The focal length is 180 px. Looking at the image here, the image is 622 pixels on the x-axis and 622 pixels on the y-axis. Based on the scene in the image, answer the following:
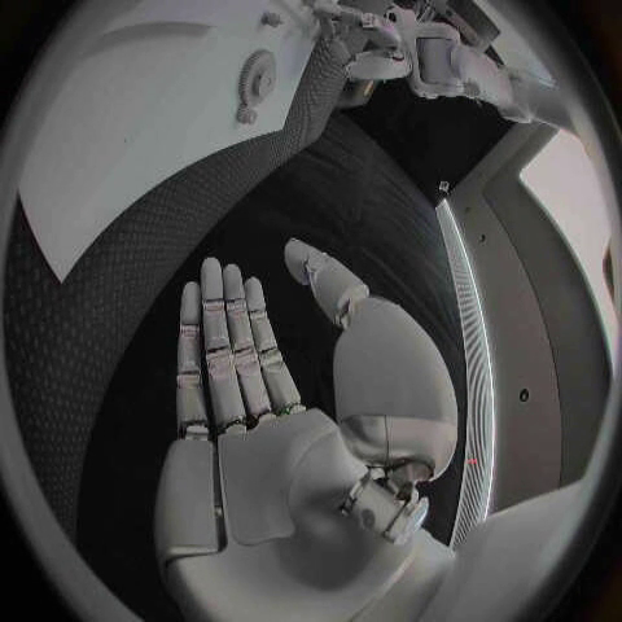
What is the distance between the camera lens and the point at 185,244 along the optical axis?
212 mm

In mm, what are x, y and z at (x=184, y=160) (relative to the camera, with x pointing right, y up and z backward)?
(-125, 123, -125)

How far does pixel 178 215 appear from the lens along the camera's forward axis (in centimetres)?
16.8

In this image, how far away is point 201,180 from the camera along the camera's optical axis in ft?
0.575

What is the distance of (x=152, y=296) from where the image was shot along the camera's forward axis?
0.588 feet

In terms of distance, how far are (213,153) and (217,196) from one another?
0.231 ft

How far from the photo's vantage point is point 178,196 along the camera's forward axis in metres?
0.151

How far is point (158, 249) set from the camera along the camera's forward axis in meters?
0.159

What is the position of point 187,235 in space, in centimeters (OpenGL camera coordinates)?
(-17.2, 8.7, -20.5)

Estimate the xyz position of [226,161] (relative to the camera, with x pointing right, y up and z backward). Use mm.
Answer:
(-117, 172, -198)

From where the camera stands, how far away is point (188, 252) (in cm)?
22.8

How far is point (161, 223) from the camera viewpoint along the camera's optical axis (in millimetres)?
145

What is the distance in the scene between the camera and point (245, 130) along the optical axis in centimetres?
18.5

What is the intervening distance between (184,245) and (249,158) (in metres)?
0.165
